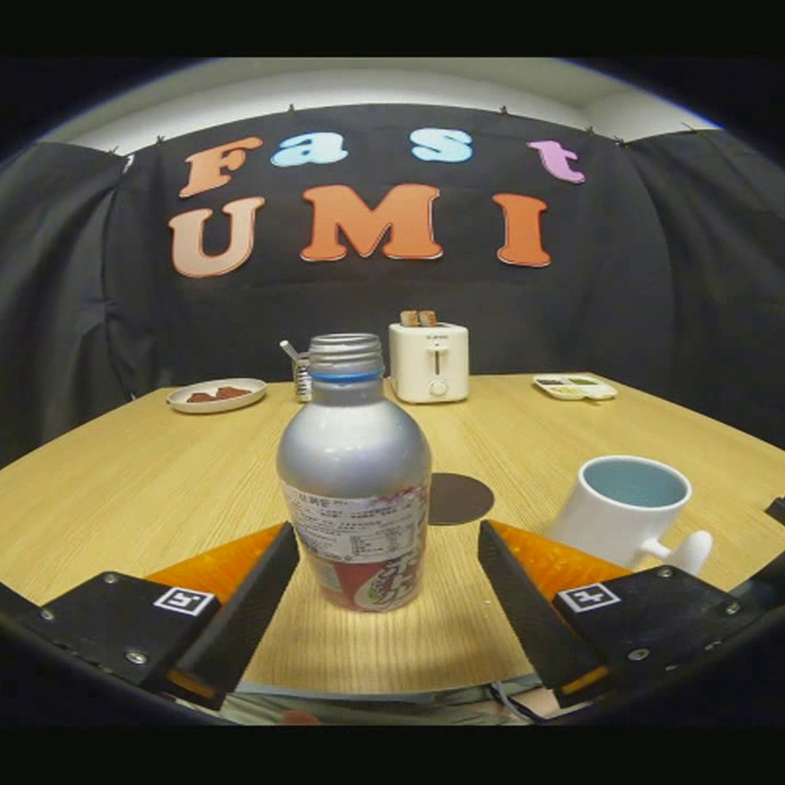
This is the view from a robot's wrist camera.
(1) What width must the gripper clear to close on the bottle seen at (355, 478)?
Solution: about 6.1 cm
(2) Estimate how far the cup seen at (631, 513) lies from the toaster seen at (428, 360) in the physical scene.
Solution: about 46.7 cm
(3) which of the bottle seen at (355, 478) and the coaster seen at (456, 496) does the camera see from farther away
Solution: the coaster
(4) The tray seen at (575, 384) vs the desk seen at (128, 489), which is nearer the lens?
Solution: the desk
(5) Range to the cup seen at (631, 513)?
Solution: about 12.7 cm
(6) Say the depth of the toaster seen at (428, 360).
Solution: about 57.1 cm
